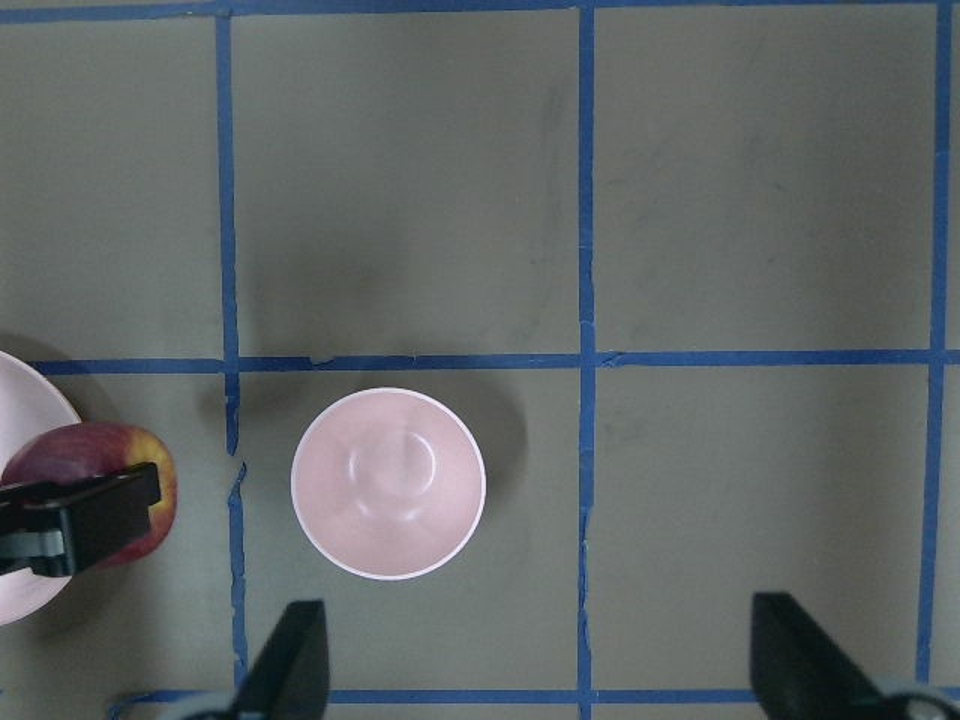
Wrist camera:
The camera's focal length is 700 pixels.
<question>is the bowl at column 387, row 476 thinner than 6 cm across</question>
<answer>Nope</answer>
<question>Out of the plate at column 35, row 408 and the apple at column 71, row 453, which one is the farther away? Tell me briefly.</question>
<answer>The plate, I'd say.</answer>
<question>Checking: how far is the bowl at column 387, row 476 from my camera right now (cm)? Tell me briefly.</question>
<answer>Depth: 47.5 cm.</answer>
